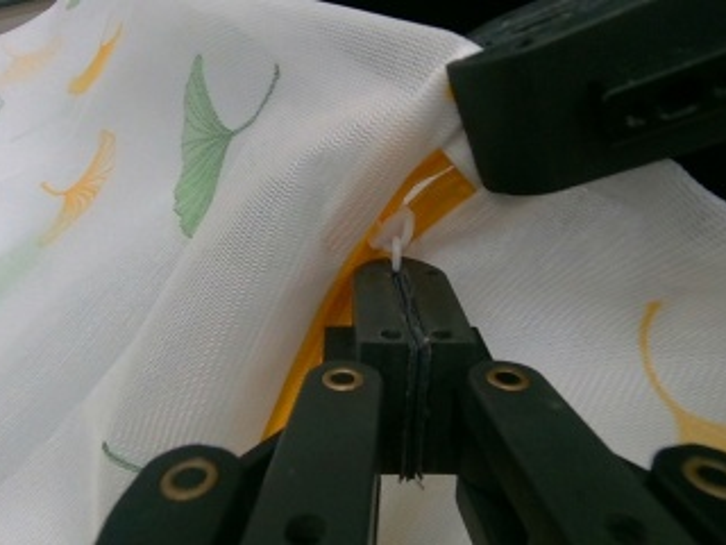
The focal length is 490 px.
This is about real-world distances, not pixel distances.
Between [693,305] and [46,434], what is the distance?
0.185 metres

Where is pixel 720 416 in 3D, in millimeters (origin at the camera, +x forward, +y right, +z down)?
(122, 86, 35)

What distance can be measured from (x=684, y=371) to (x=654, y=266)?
0.090 feet

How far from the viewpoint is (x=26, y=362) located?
164mm

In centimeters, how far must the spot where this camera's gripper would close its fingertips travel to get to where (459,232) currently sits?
2.6

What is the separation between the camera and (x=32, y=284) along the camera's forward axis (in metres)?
0.188

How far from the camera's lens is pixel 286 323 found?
103mm

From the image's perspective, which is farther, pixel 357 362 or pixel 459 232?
pixel 459 232

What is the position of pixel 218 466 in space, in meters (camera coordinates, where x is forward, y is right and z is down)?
(0.058, -0.017, 0.023)

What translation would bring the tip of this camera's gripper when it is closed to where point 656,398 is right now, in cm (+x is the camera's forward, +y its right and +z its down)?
(1.0, 6.8, 2.4)

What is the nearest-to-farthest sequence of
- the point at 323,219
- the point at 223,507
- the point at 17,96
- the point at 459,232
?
the point at 223,507 < the point at 323,219 < the point at 459,232 < the point at 17,96

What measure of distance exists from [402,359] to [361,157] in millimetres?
42

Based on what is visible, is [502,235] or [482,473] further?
[502,235]

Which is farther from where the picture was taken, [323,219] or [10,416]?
[10,416]

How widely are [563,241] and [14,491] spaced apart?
165 mm

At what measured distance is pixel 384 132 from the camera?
95 mm

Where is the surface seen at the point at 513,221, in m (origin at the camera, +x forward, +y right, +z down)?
(0.119, 0.036, -0.012)

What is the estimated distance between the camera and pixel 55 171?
0.236 m

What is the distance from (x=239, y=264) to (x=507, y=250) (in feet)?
0.212

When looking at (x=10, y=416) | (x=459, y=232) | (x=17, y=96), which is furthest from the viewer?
(x=17, y=96)

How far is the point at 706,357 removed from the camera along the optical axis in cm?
12.4

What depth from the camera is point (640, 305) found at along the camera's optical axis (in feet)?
0.406

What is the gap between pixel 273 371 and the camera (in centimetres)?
10.6

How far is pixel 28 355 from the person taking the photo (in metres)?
0.166

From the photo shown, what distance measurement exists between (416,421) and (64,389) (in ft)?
0.439

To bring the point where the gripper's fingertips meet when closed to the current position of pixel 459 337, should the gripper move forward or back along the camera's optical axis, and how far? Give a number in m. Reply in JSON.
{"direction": "back", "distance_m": 0.035}

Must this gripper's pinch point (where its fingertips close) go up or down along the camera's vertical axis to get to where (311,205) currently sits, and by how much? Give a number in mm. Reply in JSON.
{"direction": "up", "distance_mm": 21}
